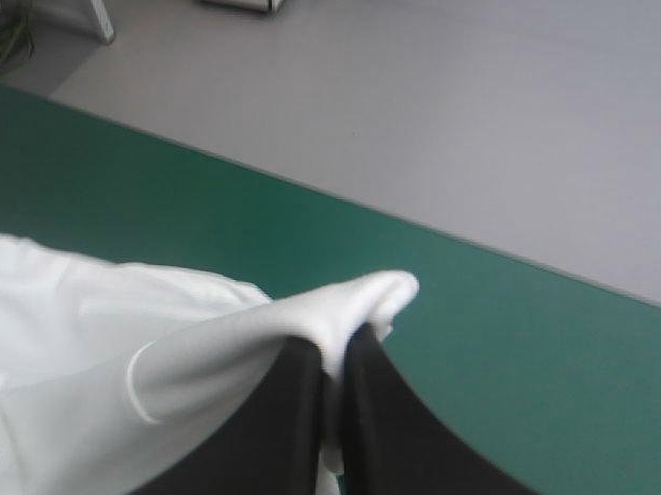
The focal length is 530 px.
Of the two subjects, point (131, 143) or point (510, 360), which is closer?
point (510, 360)

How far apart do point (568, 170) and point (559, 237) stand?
183 mm

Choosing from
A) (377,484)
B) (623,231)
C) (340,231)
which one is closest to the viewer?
(377,484)

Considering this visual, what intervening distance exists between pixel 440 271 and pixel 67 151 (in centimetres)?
50.8

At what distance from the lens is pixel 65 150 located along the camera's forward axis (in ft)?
2.29

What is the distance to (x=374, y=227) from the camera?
61.0cm

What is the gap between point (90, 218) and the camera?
0.63 metres

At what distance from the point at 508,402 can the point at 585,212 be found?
27.16 inches

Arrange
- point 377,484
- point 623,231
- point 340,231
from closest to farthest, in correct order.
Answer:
point 377,484
point 340,231
point 623,231

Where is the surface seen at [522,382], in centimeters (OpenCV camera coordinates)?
(18.1, 12.7, 50.8)

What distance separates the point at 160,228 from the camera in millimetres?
617

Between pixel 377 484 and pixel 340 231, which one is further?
pixel 340 231

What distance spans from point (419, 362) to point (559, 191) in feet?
2.37

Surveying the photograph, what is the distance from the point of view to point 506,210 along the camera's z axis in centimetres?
106.6

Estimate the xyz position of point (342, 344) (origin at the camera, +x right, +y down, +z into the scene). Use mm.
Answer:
(3, 20, 109)

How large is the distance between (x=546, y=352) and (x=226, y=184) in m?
0.41

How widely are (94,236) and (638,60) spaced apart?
1.35 m

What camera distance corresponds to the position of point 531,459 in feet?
1.54

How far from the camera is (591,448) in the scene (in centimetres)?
47.3

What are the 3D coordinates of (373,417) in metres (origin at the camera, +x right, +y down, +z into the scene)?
(0.007, 0.026, 0.082)

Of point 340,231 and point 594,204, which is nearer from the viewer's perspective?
point 340,231

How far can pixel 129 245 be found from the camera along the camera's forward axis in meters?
0.60

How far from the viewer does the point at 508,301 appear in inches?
21.88
